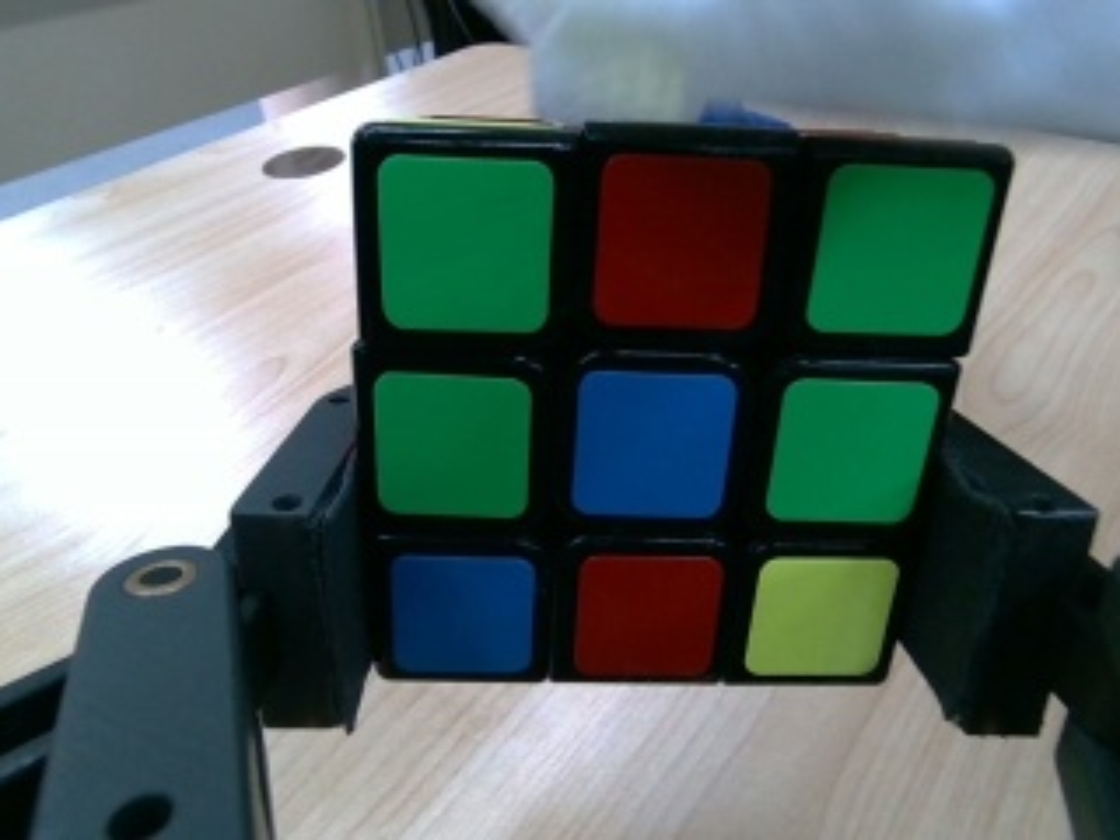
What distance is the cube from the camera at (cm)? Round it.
About 8 cm from the camera.
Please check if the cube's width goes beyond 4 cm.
Yes
